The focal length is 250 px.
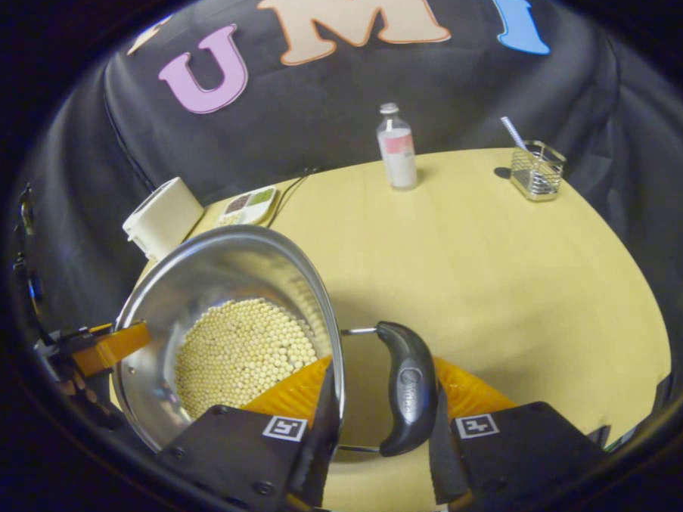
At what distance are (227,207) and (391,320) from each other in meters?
0.539

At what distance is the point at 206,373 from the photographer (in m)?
0.202

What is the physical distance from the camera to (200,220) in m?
0.648

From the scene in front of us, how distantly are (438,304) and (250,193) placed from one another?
0.557m

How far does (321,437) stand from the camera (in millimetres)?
65

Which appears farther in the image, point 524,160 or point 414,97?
point 414,97

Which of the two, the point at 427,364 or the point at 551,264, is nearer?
the point at 427,364

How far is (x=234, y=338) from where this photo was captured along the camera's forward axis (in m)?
0.224

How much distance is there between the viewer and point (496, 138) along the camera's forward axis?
1.523 feet

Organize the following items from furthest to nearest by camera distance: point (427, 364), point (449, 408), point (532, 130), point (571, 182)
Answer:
point (571, 182) > point (532, 130) > point (427, 364) > point (449, 408)

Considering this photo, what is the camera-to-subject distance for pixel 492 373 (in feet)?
0.632

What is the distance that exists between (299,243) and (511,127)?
46.6 centimetres

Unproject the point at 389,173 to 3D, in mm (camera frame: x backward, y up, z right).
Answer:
(-444, 183, 89)

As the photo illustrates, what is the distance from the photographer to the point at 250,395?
0.175m

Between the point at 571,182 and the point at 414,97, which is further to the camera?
the point at 571,182

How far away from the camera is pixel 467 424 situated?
0.057m

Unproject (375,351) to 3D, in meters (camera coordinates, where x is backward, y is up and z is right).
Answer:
(-0.256, -0.123, 0.036)

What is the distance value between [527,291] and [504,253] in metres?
0.074

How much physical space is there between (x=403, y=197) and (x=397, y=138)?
0.130 meters

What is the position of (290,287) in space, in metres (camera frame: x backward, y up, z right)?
(-0.201, -0.029, -0.044)

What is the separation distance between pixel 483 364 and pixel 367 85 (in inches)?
24.03

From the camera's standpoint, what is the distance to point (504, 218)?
1.078 ft

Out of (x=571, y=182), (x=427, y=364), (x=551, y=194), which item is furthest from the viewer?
(x=571, y=182)
